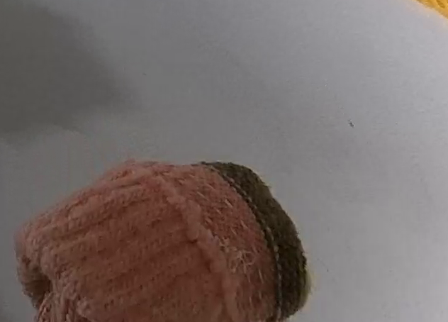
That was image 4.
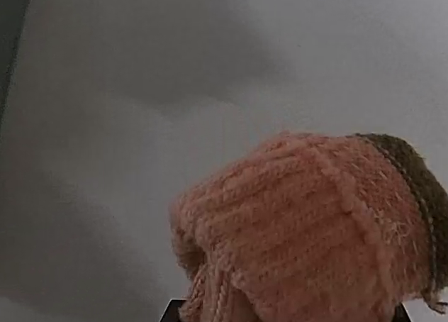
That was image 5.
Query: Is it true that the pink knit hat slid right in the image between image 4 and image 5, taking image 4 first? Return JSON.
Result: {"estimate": "yes"}
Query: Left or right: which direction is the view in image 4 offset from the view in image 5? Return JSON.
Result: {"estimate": "right"}
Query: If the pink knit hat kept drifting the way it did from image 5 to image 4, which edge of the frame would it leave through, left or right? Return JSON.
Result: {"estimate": "left"}
